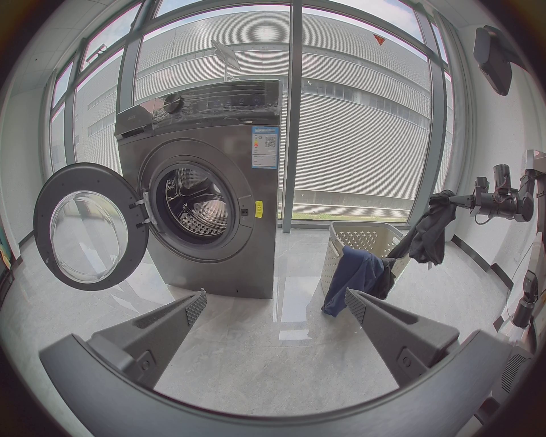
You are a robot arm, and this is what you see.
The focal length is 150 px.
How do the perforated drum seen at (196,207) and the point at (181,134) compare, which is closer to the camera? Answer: The point at (181,134)
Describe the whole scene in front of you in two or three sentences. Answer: A dark front-loading washing machine stands with its round door open on a shiny, light-coloured floor, in front of tall windows that look out on a grey building. To its right is a light-coloured laundry basket with dark blue and black clothes hanging over its edge, and another robot arm's gripper is holding some of the black cloth. My own gripper's two dark jaws reach in from the bottom of the view.
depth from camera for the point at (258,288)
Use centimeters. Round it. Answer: 62 cm
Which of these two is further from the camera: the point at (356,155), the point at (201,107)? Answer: The point at (356,155)
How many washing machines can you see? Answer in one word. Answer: One
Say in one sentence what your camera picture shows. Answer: It shows an open front-loading washing machine beside a basket of dark clothes, with a robot arm holding a black garment at the right.
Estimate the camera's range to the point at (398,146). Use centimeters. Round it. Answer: 102 cm
